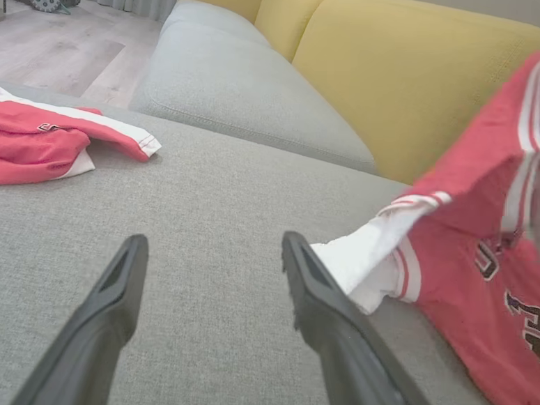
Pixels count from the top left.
**Question:** what is distance of the yellow sofa backrest at pixel 393,60 to the camera
Answer in inches. A rough figure will do. Don't use digits.
**Answer:** thirty-seven inches

**Question:** Tell me the distance from the viewpoint to the spot at 44,28. Answer in inches. A rough figure will do. Don't use digits.
**Answer:** seventy-three inches

**Question:** Please tell me the depth of the spot at 249,378 as seen from the camera. Answer in inches. A rough figure will do. Don't use digits.
**Answer:** eight inches

**Question:** Give me the range from the camera to the spot at 426,263. Answer in inches. A rough figure will do. Don't use digits.
**Answer:** twelve inches

**Question:** What is the distance between the camera and the spot at 361,88? Answer in inches. A rough figure will do. Don't use digits.
**Answer:** forty-one inches

